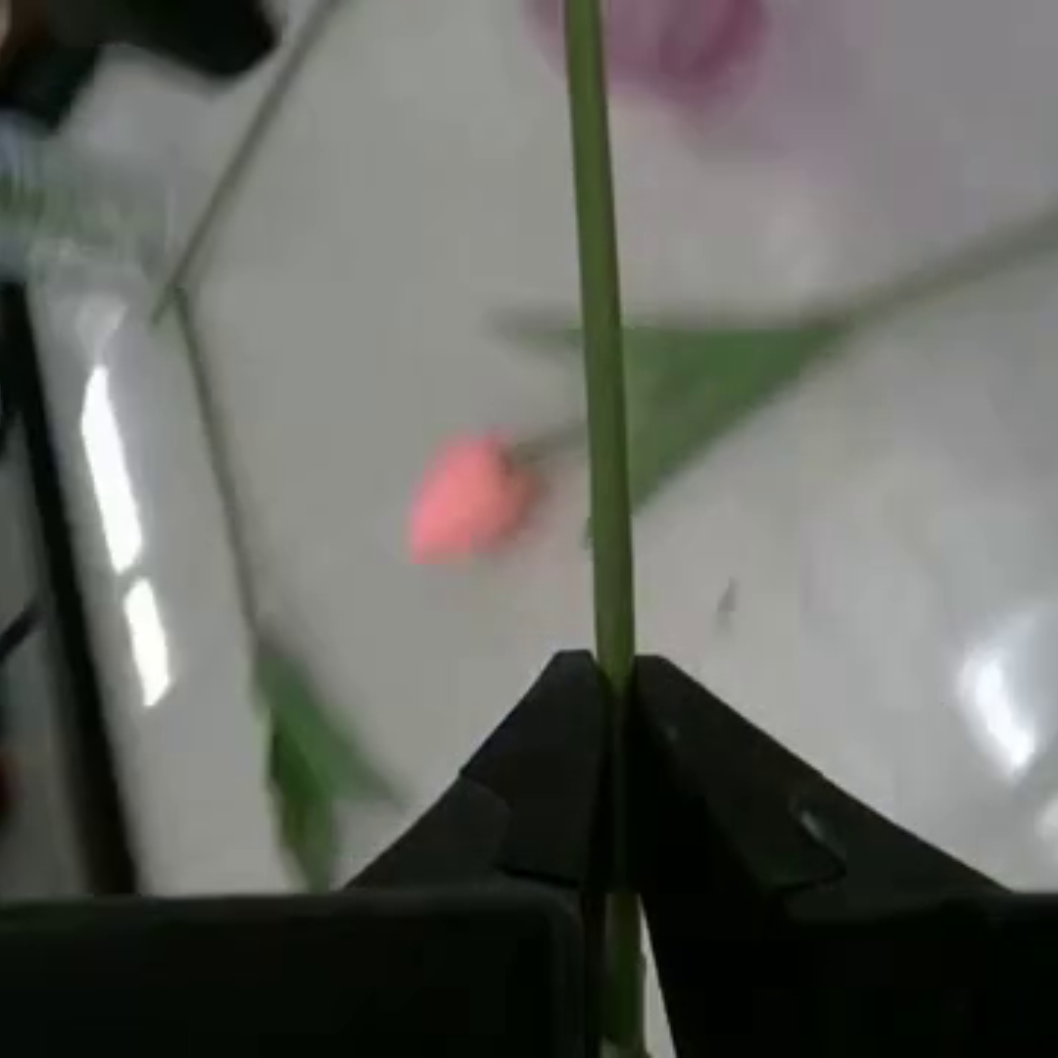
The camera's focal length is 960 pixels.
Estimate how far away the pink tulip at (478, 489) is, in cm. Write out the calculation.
Physical span ≈ 4.3 cm
Opposite edges: (439, 559), (505, 444)
Span in the image = √((505 - 439)² + (559 - 444)²) = 133 px
Distance from the camera = focal length × physical span / span in the image = 960 × 4.3 / 133 = 31.0 cm
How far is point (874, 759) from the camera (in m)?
0.238
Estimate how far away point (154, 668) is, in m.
0.456
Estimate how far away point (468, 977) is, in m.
0.035
